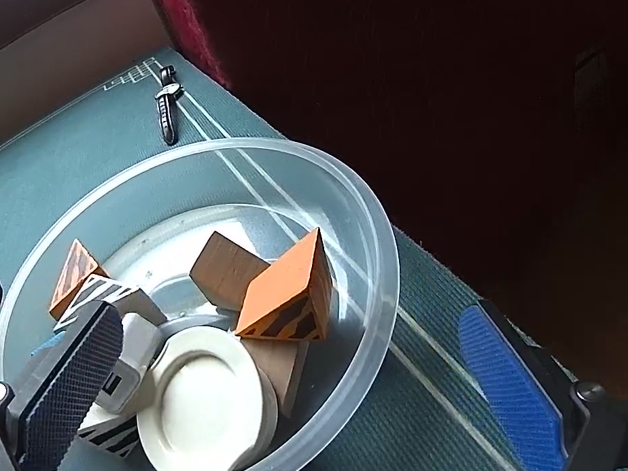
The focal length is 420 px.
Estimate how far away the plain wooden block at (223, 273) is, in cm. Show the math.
Real span ≈ 3.3 cm
Edges: (207, 299), (242, 246)
Apparent span = √((242 − 207)² + (299 − 246)²) = 64 px
Distance = focal length × real span ÷ apparent span = 420 × 3.3 ÷ 64 = 21.7 cm
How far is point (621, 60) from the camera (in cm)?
93.2
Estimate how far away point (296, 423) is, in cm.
15.4
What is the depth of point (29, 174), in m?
0.407
